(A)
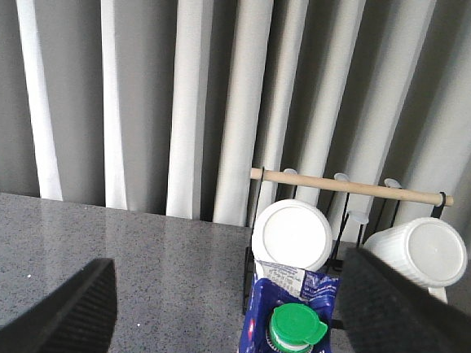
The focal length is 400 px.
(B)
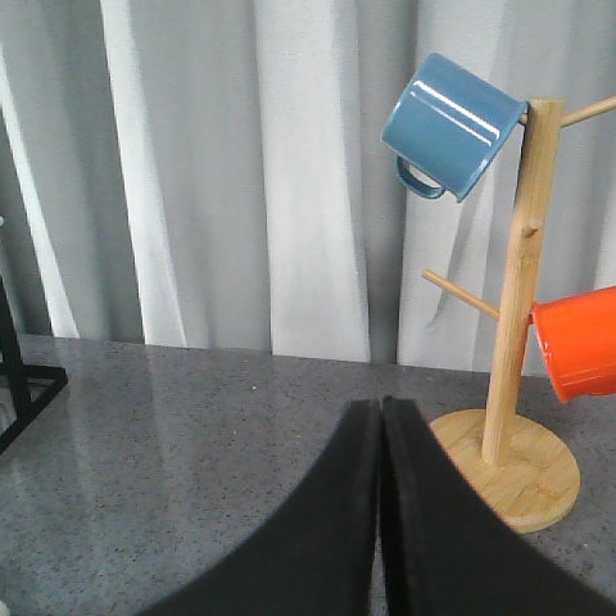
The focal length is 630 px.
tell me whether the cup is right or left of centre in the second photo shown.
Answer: Right.
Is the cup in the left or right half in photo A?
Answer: Right.
